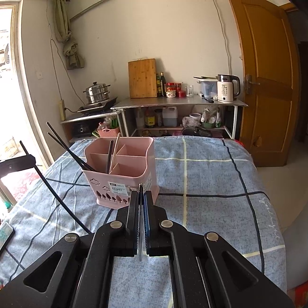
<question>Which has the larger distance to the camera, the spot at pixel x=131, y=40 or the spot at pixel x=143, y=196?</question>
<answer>spot at pixel x=131, y=40</answer>
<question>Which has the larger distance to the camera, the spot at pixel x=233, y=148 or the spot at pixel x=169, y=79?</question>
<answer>spot at pixel x=169, y=79</answer>
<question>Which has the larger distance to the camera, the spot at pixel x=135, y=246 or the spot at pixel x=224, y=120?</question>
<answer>spot at pixel x=224, y=120</answer>
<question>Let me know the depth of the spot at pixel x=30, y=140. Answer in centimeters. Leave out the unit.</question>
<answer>113.7</answer>
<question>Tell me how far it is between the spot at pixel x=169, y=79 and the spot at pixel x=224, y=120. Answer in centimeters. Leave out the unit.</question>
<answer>74.2</answer>
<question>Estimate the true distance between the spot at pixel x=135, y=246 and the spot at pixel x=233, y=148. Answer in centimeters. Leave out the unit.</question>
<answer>51.9</answer>
